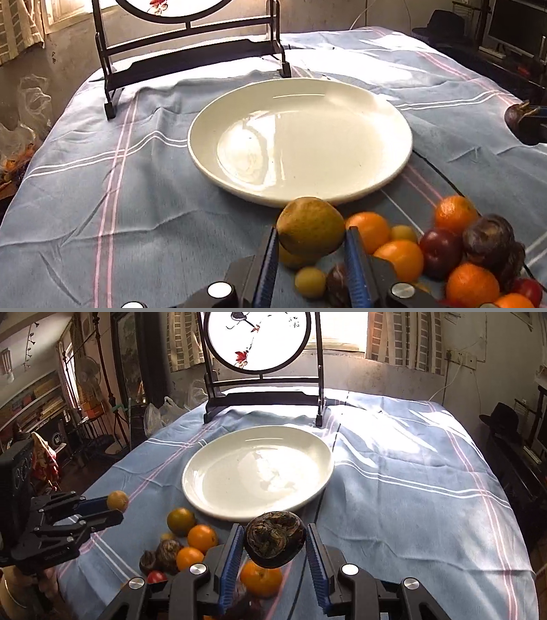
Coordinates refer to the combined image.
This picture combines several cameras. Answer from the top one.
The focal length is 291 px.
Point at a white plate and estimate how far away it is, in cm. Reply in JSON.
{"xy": [266, 179], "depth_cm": 29.1}
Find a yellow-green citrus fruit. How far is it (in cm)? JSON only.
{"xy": [310, 227], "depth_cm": 11.3}
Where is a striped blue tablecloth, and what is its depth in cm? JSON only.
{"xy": [78, 231], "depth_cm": 22.1}
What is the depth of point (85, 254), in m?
0.20
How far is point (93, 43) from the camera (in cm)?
89.6
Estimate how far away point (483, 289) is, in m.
0.16
